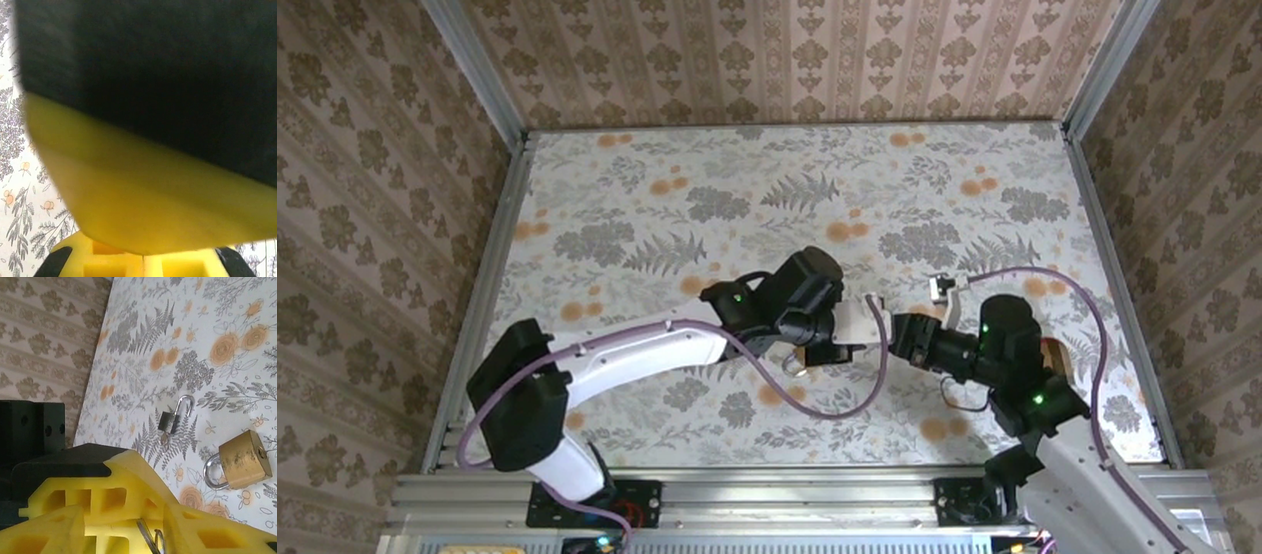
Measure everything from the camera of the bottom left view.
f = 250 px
Input: What vertical correction in the tool frame aligns the tool tip with the key at <149, 543>?
Output: down by 0.5 in
Input: Along the gripper's pointing direction, how far is the fingertip plane from the brass padlock at <242, 459>?
a. 2.9 in
b. 8.8 in
c. 5.0 in
d. 1.6 in
Output: c. 5.0 in
Input: Which way, and how far, should the hand shift sideways to be centered on the brass padlock at <242, 459>?
a. left by 4.5 in
b. right by 4.5 in
Output: b. right by 4.5 in
